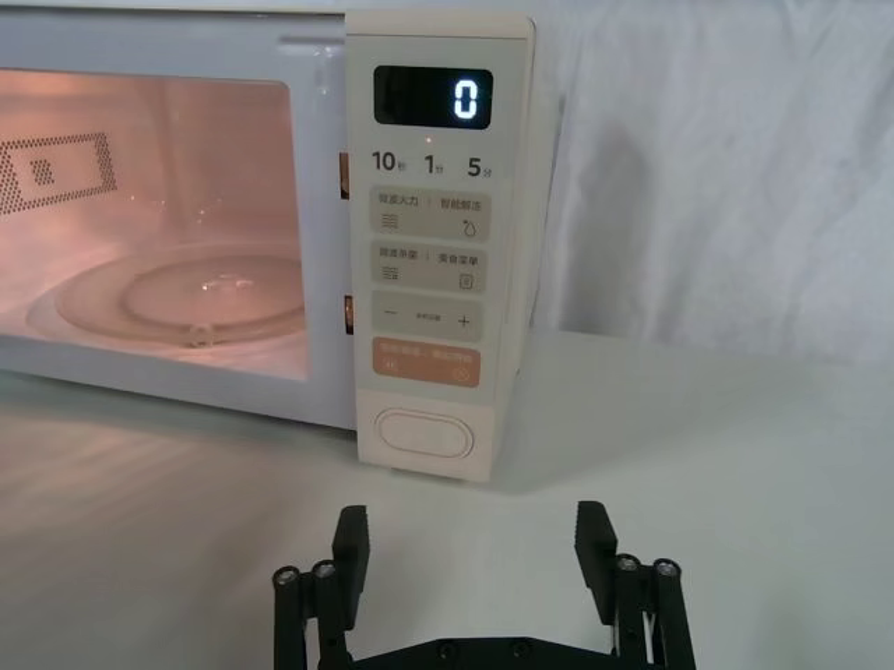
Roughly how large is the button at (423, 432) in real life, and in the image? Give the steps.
Real span ≈ 5.6 cm
Edge pixels: (376, 425), (473, 441)
Span in the image = √((473 − 376)² + (441 − 425)²) = 98 px
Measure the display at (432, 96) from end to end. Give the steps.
Real span ≈ 5.1 cm
Edge pixels: (375, 93), (490, 100)
Span in the image = √((490 − 375)² + (100 − 93)²) = 115 px
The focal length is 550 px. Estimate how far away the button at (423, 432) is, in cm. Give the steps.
Depth = focal length × real span ÷ span in the image = 550 × 5.6 ÷ 98 = 31.4 cm
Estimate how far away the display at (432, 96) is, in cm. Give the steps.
Depth = focal length × real span ÷ span in the image = 550 × 5.1 ÷ 115 = 24.4 cm
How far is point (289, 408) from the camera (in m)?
0.36
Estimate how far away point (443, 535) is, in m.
0.30
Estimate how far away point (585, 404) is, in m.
0.43
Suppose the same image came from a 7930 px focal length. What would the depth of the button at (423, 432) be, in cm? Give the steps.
Depth = focal length × real span ÷ span in the image = 7930 × 5.6 ÷ 98 = 453.1 cm
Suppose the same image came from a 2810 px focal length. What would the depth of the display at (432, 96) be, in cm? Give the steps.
Depth = focal length × real span ÷ span in the image = 2810 × 5.1 ÷ 115 = 124.6 cm
